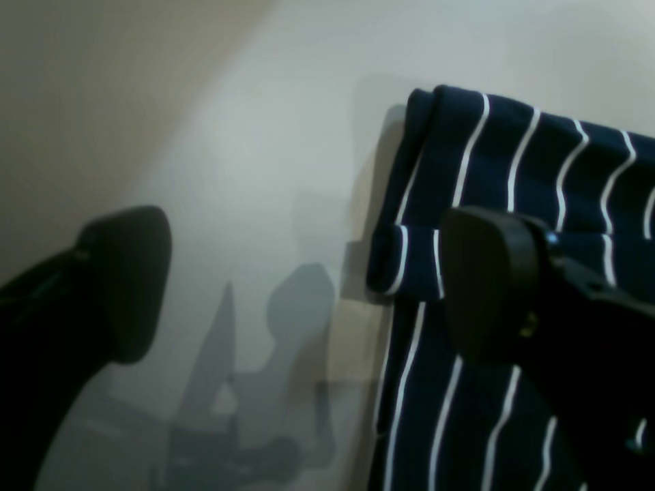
quick q: the t-shirt at column 585, row 177 under 8 cm from the cam?
(A) Yes (B) No
B

Is the spot at pixel column 422, row 444 more distant from the camera than 39 cm?
(A) Yes (B) No
B

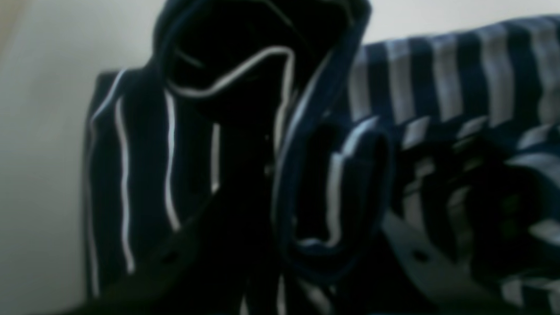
quick q: the spot at pixel column 7, row 130 under 14 cm from the cam?
(A) No (B) Yes
A

Is the spot at pixel column 62, row 7 more distant from the camera than 15 cm?
(A) No (B) Yes
B

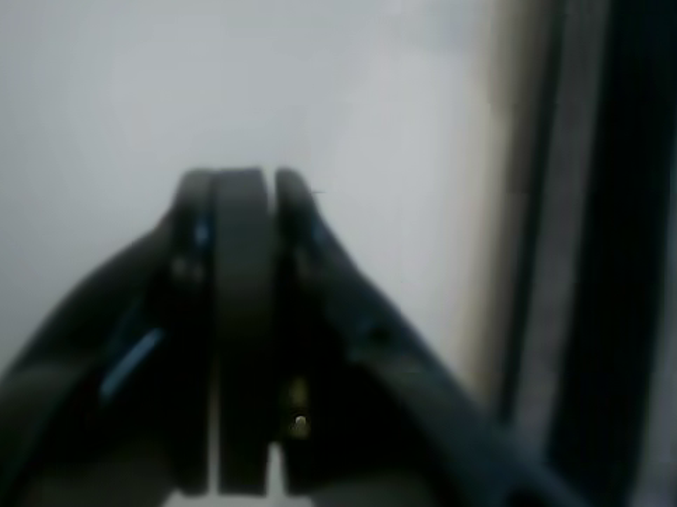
quick q: the spot at pixel column 468, row 207 under 8 cm from the cam?
(A) Yes (B) No
B

Is the spot at pixel column 77, row 90 more distant from the camera than 10 cm?
(A) No (B) Yes
B

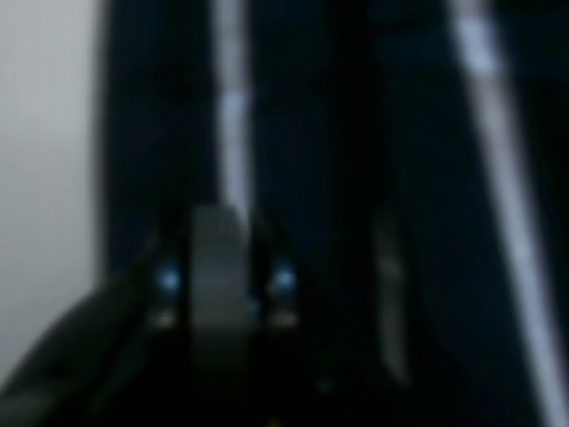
quick q: the spot at pixel column 95, row 140 under 8 cm from the cam?
(A) Yes (B) No
B

Is the spot at pixel column 105, row 67 more distant from the camera than 7.6 cm?
(A) Yes (B) No
A

